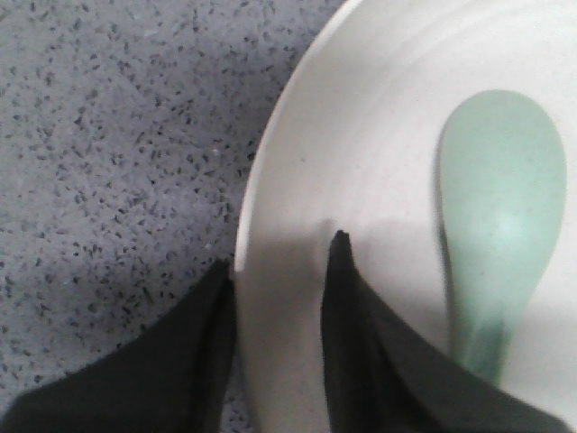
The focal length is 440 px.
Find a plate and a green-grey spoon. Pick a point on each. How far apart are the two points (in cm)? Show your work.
Plate: at (345, 161), depth ≈ 14.1 cm
Green-grey spoon: at (501, 161), depth ≈ 14.2 cm
Offset in the image plane ≈ 5.0 cm
Depth offset = 14.2 − 14.1 = 0.1 cm
Total distance = √(offset in the image plane² + depth offset²) = √(5.0² + 0.1²) = 5.0 cm
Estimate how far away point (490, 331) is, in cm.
14.0
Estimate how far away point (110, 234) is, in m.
0.143
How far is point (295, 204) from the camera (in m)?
0.135
